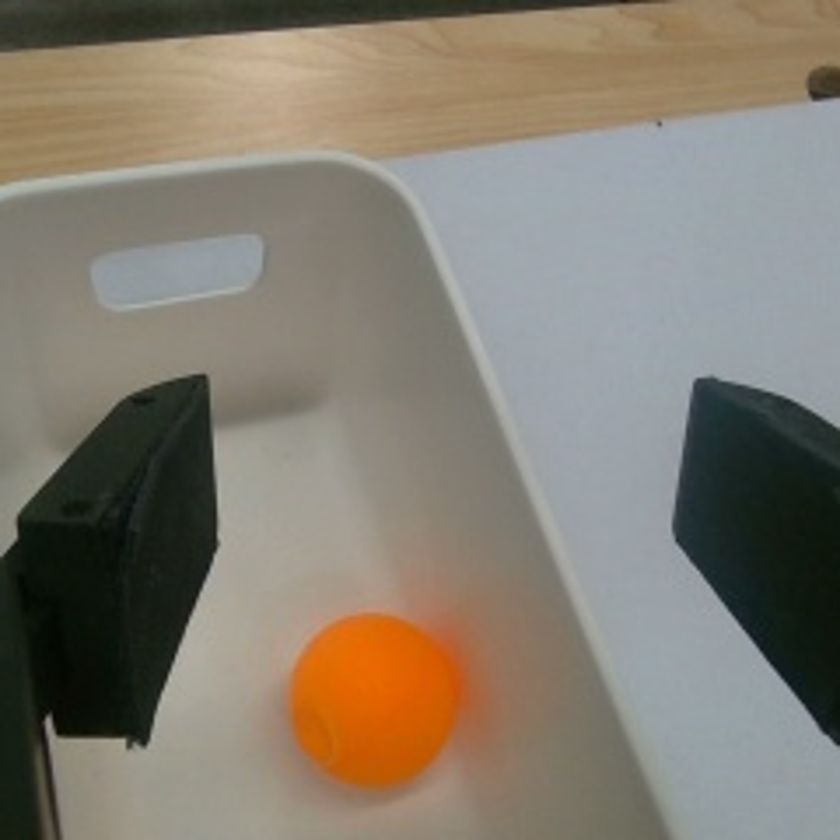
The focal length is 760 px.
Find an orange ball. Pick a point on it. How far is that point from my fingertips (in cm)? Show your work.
Where the fingertips would meet: at (438, 433), depth ≈ 11.2 cm
Orange ball: at (376, 694), depth ≈ 18.0 cm
Forward = object depth − fingertip depth = 18.0 − 11.2 = 6.8 cm
Right of the fingertips ≈ -0.9 cm
Down from the fingertips ≈ 6.3 cm
Distance = √(forward² + right² + down²) = √(6.8² + (-0.9)² + 6.3²) = 9.3 cm
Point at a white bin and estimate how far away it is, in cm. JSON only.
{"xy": [365, 211], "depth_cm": 17.3}
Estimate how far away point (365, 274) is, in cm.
18.8
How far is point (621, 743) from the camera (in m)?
0.125
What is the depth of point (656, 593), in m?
0.241
